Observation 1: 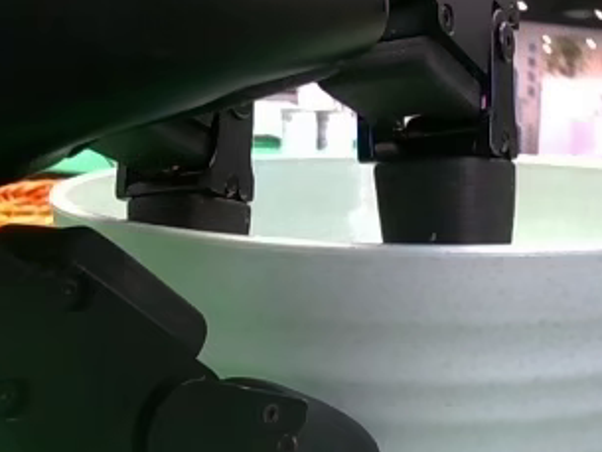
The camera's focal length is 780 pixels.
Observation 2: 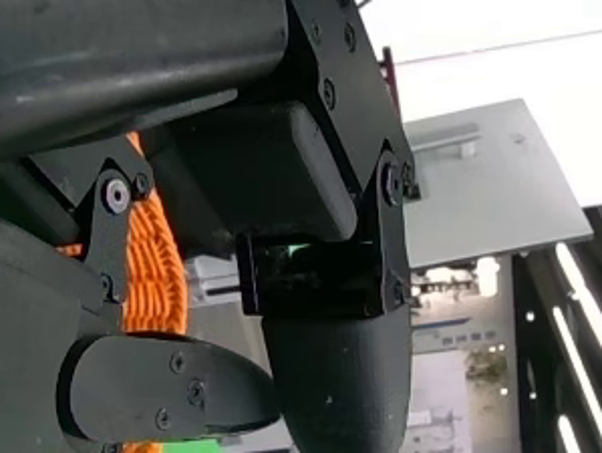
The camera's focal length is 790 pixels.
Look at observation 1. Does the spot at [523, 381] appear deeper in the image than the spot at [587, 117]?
No.
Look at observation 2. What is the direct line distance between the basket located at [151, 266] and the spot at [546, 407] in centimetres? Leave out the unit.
602.5
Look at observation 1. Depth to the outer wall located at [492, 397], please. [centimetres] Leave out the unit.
14.0
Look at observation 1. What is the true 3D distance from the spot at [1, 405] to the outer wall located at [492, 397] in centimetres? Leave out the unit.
8.5
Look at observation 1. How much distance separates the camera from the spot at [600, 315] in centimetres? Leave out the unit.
13.5
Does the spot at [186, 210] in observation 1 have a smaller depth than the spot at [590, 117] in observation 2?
Yes.
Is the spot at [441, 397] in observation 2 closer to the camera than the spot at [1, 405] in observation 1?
No.
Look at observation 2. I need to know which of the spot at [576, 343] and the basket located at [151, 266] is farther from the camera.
spot at [576, 343]
